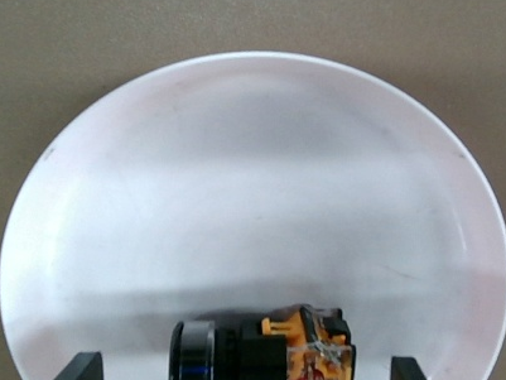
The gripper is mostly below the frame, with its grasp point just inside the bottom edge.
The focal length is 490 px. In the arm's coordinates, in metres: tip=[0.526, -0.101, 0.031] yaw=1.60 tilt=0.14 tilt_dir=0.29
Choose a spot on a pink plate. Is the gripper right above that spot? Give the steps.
Pink plate: pixel (256, 174)
Where the gripper would land: (251, 350)
Gap right in the picture: about 0.003 m
Gap up in the picture: about 0.058 m
Picture right, in the arm's axes = (cos(yaw), sin(yaw)) = (cos(1.60), sin(1.60)) = (-0.029, 1.000)
Picture up, in the arm's axes = (-sin(yaw), cos(yaw)) = (-1.000, -0.029)
Move = gap right * picture right + gap up * picture up = 0.003 * (-0.029, 1.000) + 0.058 * (-1.000, -0.029) = (-0.058, 0.001) m
Target = tip + move = (0.526, -0.101) + (-0.058, 0.001) = (0.468, -0.100) m
Distance to move = sqrt((-0.058)^2 + 0.001^2) = 0.058 m
Lined up (within 0.02 m)? 0.058 >= 0.02, so no
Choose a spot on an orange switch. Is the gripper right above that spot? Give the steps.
Orange switch: pixel (261, 373)
Where the gripper would land: (251, 350)
Gap right in the picture: about 0.003 m
Gap up in the picture: about -0.007 m
Picture right, in the arm's axes = (cos(yaw), sin(yaw)) = (cos(1.60), sin(1.60)) = (-0.029, 1.000)
Picture up, in the arm's axes = (-sin(yaw), cos(yaw)) = (-1.000, -0.029)
Move = gap right * picture right + gap up * picture up = 0.003 * (-0.029, 1.000) + (-0.007) * (-1.000, -0.029) = (0.007, 0.003) m
Target = tip + move = (0.526, -0.101) + (0.007, 0.003) = (0.533, -0.098) m
Distance to move = sqrt(0.007^2 + 0.003^2) = 0.008 m
Lined up (within 0.02 m)? 0.008 < 0.02, so yes
